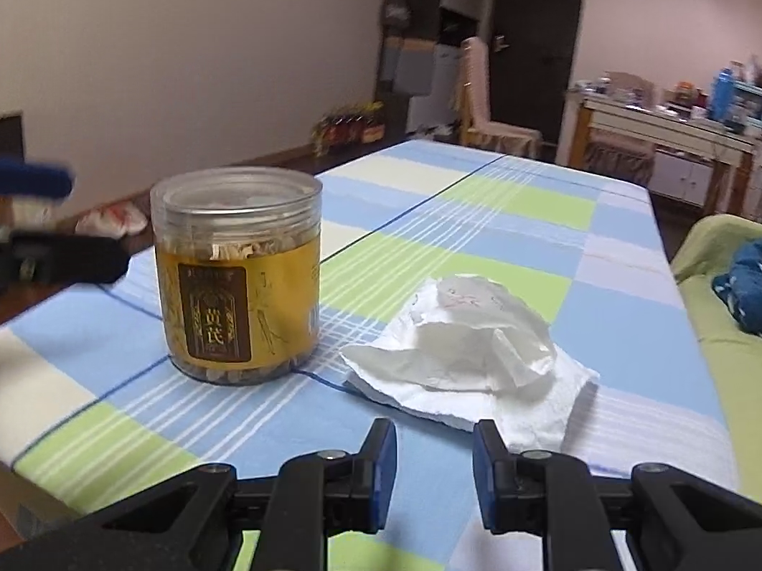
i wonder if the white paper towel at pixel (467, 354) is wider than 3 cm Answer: yes
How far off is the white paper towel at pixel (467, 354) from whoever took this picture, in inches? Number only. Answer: 9.8
